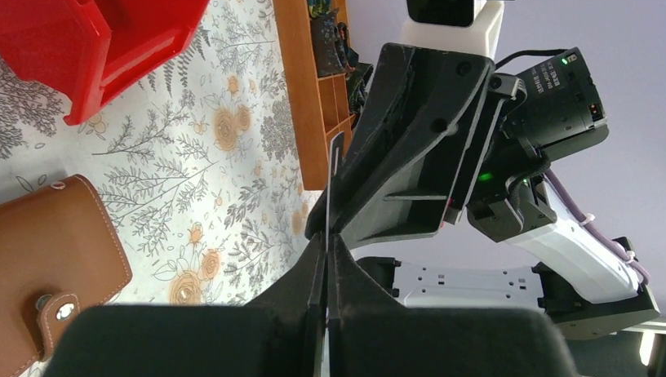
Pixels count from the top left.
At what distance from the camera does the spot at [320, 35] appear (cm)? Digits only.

50.3

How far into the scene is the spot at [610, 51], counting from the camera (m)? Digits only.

0.624

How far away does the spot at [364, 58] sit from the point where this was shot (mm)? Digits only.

744

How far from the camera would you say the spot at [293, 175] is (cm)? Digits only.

54.9

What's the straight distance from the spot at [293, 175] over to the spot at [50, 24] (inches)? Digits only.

15.9

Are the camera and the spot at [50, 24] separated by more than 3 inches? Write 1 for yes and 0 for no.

1

